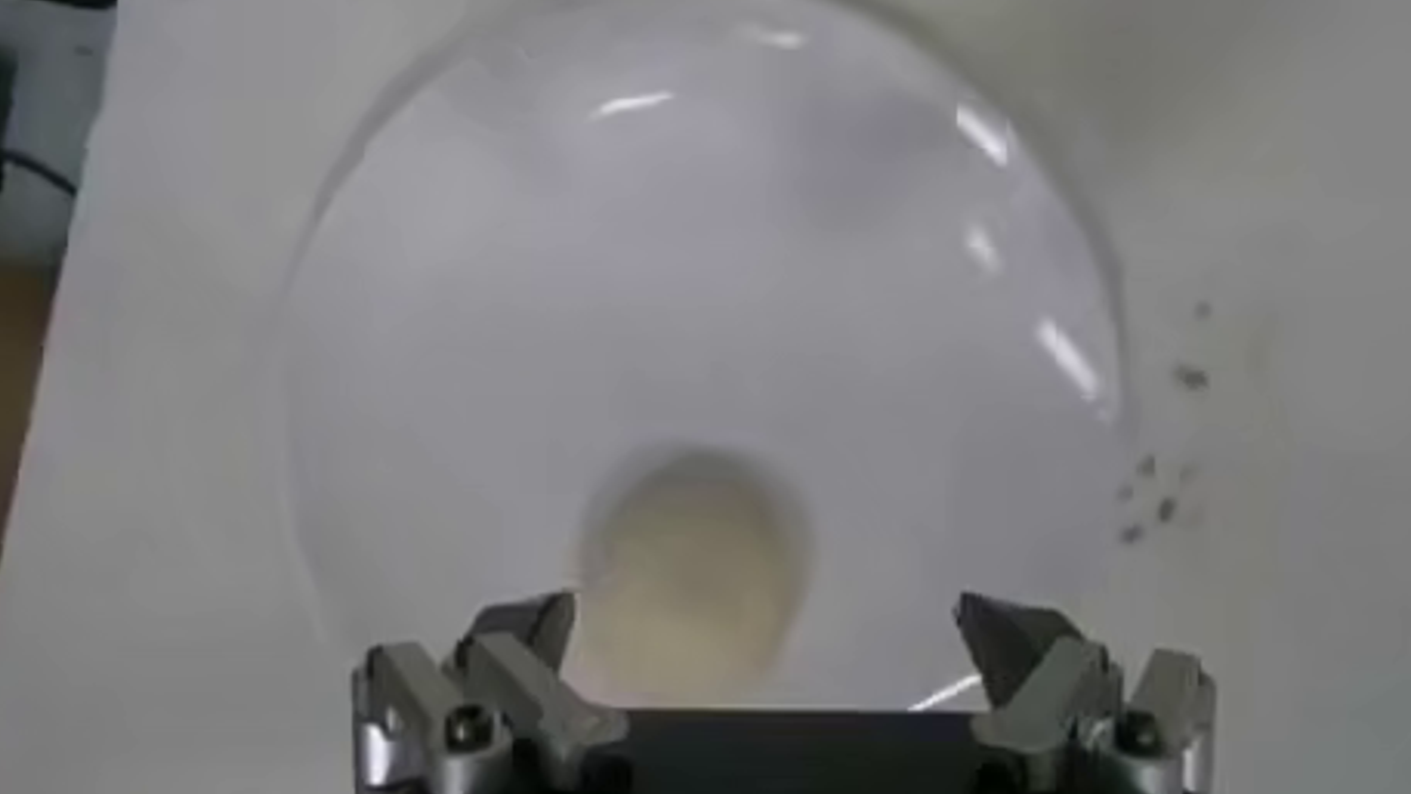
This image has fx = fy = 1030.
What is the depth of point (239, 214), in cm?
37.1
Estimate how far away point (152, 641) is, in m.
0.36
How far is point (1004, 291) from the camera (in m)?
0.40
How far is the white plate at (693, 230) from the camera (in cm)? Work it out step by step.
Actual size ≈ 31.1 cm
Edges: (285, 333), (1115, 350)
Apparent size = √((1115 - 285)² + (350 - 333)²) = 830 px
Distance = focal length × actual size / apparent size = 1030 × 31.1 / 830 = 38.6 cm
